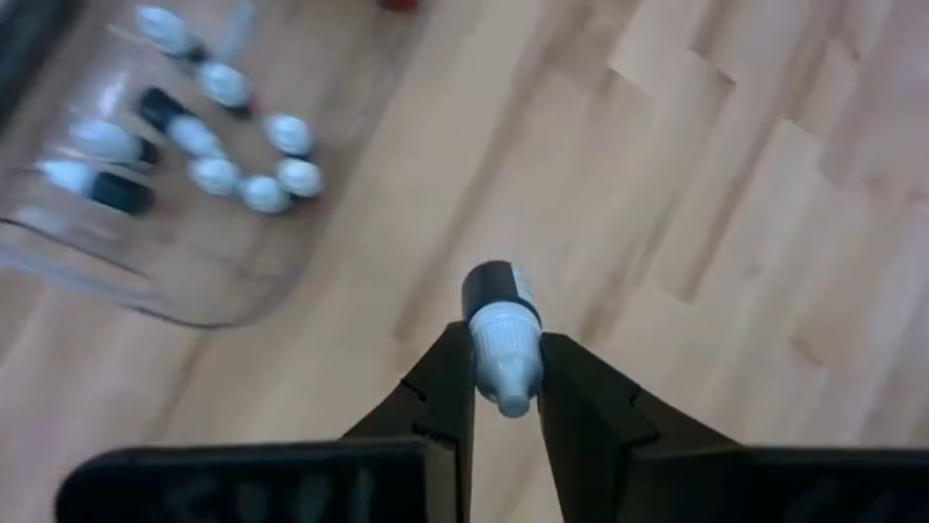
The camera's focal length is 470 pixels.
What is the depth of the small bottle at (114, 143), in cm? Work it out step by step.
True span ≈ 1.8 cm
Endpoints: (107, 161), (121, 126)
Span in pixels = √((121 − 107)² + (161 − 126)²) = 38 px
Distance from the camera = focal length × true span ÷ span in pixels = 470 × 1.8 ÷ 38 = 22.3 cm
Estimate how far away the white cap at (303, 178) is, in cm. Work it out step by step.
True span ≈ 2.2 cm
Endpoints: (278, 173), (323, 183)
Span in pixels = √((323 − 278)² + (183 − 173)²) = 46 px
Distance from the camera = focal length × true span ÷ span in pixels = 470 × 2.2 ÷ 46 = 22.5 cm
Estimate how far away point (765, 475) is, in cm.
3.7
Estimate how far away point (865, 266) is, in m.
0.353
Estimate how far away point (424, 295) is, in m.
0.289
